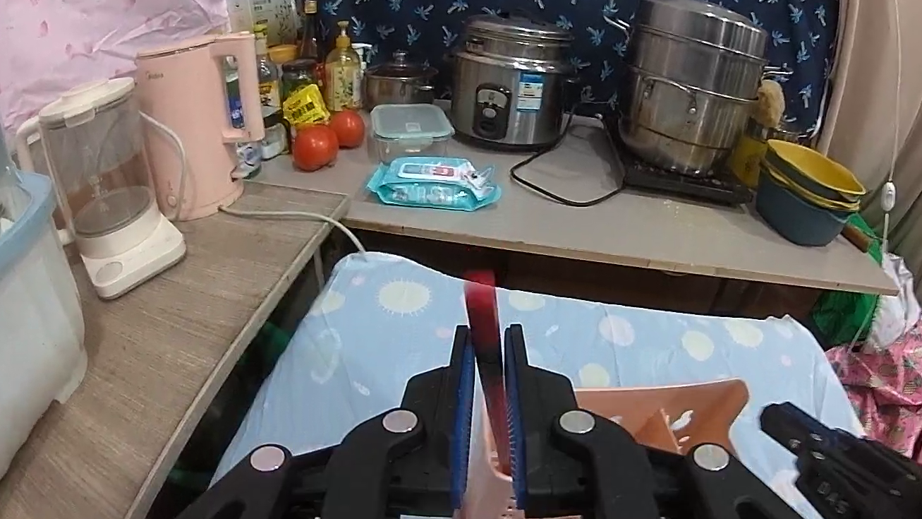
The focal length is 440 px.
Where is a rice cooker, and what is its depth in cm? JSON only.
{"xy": [512, 73], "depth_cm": 78.6}
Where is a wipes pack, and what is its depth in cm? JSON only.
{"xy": [410, 181], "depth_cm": 65.0}
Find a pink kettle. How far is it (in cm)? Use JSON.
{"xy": [183, 79], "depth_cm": 43.1}
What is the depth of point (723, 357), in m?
0.47
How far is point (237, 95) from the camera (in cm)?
53.4
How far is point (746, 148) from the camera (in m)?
0.86
